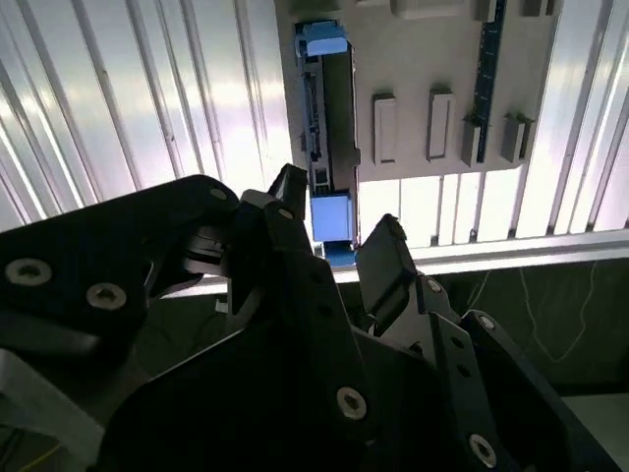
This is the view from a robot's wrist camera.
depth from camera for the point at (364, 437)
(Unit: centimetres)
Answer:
Depth: 6.0 cm.
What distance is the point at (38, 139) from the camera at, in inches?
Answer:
13.2 in or so.
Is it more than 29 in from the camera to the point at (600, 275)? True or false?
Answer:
true
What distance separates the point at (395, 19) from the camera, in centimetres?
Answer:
Depth: 28.7 cm.
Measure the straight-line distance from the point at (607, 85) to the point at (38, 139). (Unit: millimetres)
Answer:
approx 489 mm
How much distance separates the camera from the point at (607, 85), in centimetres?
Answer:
32.4 cm.
